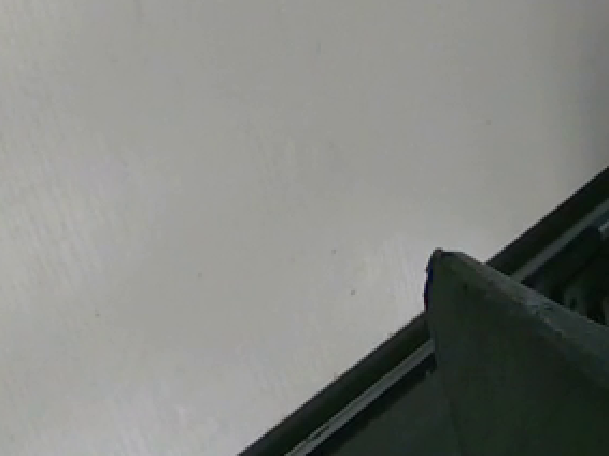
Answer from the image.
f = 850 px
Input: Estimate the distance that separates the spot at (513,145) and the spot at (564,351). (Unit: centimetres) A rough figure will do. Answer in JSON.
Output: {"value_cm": 44}
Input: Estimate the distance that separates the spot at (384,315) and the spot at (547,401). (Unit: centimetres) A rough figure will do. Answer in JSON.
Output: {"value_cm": 38}
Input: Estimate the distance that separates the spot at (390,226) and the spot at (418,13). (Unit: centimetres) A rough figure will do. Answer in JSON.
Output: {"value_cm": 11}
